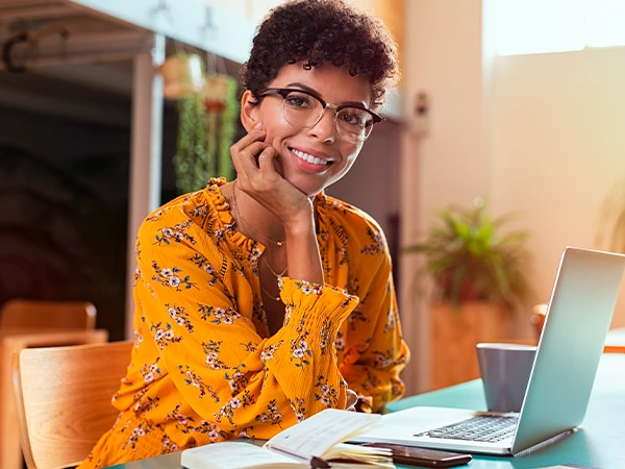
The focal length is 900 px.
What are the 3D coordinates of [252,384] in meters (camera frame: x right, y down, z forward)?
(-0.08, 0.20, 1.22)

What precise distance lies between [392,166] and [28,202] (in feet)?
8.86

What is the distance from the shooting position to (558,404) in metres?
1.21

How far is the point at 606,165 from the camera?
20.9 ft

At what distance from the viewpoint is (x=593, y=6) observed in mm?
6566

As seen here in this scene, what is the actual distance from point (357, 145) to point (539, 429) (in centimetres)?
55

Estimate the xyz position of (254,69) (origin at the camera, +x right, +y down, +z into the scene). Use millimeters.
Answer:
(-96, -275, 1490)

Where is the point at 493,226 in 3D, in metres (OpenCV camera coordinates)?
(1.21, -0.05, 6.04)

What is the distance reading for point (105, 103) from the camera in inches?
206

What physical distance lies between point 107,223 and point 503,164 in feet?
10.0

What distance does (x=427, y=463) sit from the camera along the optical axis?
3.43 feet

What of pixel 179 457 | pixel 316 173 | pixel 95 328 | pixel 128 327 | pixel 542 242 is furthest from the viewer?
pixel 542 242

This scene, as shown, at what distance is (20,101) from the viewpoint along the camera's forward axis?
5396 millimetres

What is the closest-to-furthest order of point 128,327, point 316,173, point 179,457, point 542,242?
point 179,457 → point 316,173 → point 128,327 → point 542,242

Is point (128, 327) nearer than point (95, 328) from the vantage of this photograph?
Yes

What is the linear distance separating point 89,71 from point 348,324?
3843 mm

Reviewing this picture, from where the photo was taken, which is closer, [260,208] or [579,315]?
[579,315]

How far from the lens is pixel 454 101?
6740mm

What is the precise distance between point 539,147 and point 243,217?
5.43m

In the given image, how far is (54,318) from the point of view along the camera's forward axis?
4.27 metres

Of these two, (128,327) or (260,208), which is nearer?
(260,208)

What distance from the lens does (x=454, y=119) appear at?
6752mm

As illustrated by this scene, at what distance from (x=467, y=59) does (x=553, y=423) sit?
5775 mm
